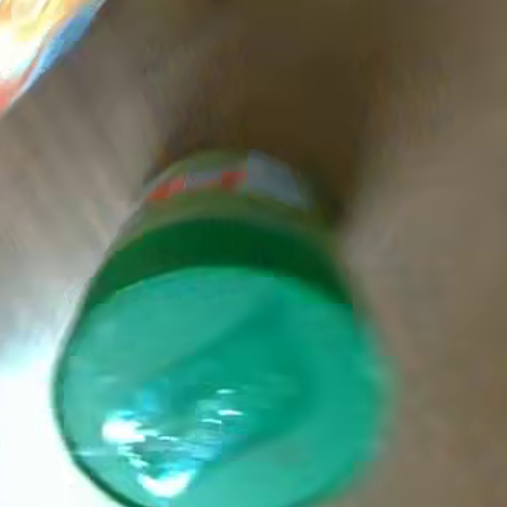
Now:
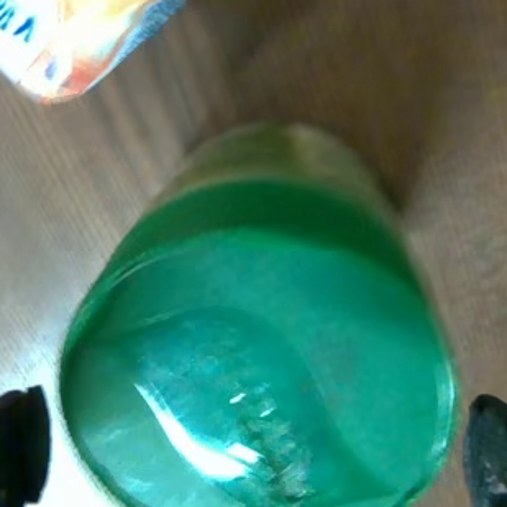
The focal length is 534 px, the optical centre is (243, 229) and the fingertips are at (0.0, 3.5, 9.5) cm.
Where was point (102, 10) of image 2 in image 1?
[13, 33]
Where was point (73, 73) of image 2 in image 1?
out of view
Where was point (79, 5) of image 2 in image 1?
out of view
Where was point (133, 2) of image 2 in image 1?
[43, 24]
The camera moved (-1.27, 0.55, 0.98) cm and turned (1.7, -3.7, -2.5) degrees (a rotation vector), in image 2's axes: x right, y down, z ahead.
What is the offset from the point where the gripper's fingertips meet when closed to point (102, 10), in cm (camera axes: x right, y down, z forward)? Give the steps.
In image 1: (13, 33)
Lens distortion: small
Corrected for the turn = (13, 33) rotated by (-1.7, 3.7, 2.5) degrees = (63, 47)
Shift in x = 63 − 102 = -39 px
Pixels from centre = 63 − 243 = -180 px
Depth = (focal length × move right − pixels from centre × move ahead) ÷ shift = (534 × (-1.27) − (-180) × 0.98) ÷ (-39) = (-678.18 − (-176.4)) ÷ (-39) = -501.78 ÷ (-39) = 12.9 cm
Right of the camera = (x − centre x) × depth ÷ focal length = (102 − 243) × 12.9 ÷ 534 = -3.4 cm
Down from the camera = (y − centre y) × depth ÷ focal length = (10 − 229) × 12.9 ÷ 534 = -5.3 cm
From the fingertips = (right, down, depth) − fingertips = (-3.4, -5.3, 12.9) − (0.0, 3.5, 9.5) = (-3.4, -8.8, 3.4) cm
Would the fingertips close on that exact spot? no
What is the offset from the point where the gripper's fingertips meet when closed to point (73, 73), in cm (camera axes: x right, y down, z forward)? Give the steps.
In image 1: out of view, so can't triangulate
Depth by eye ≈ 13.1 cm
Right of the camera = (x − centre x) × depth ÷ focal length = (73 − 243) × 13.1 ÷ 534 = -4.2 cm
Down from the camera = (y − centre y) × depth ÷ focal length = (73 − 229) × 13.1 ÷ 534 = -3.8 cm
From the fingertips = (right, down, depth) − fingertips = (-4.2, -3.8, 13.1) − (0.0, 3.5, 9.5) = (-4.2, -7.3, 3.6) cm
Would the fingertips close on that exact spot? no
